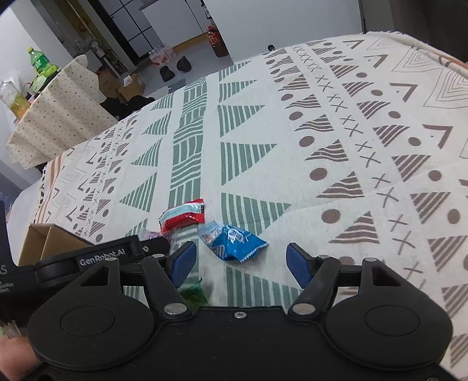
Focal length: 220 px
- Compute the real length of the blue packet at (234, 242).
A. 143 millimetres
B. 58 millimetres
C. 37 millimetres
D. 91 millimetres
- B. 58 millimetres
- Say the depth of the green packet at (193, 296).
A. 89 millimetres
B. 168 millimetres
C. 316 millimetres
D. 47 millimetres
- B. 168 millimetres
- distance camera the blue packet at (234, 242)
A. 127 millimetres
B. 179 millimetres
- B. 179 millimetres
